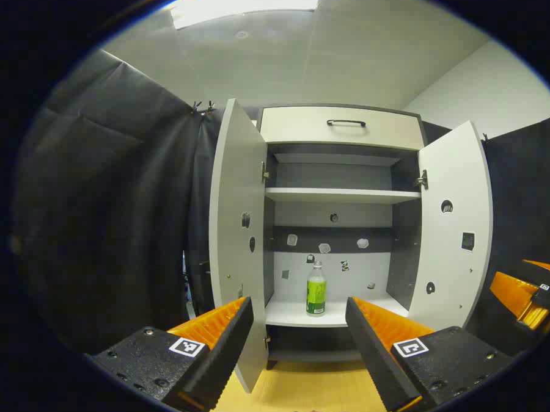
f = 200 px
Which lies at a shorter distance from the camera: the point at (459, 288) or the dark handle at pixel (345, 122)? point at (459, 288)
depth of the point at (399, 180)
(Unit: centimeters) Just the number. 60.9
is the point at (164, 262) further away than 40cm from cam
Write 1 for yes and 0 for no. 1
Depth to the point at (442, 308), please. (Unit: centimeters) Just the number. 25.3
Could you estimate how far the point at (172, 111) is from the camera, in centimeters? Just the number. 73.6
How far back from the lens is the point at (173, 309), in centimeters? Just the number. 69.4
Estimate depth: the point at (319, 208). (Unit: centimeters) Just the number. 74.9
